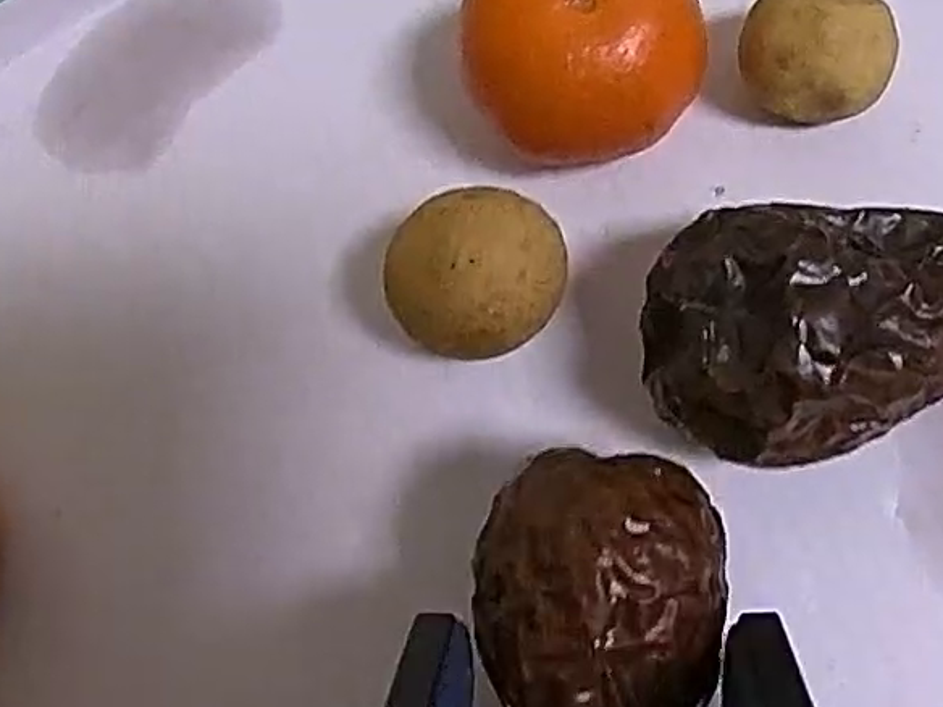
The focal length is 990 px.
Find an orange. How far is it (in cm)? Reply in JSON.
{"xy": [578, 26], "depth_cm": 13.7}
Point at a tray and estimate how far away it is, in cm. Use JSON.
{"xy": [121, 171], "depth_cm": 17.9}
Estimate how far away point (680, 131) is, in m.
0.16
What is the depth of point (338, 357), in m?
0.16
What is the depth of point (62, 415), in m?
0.16
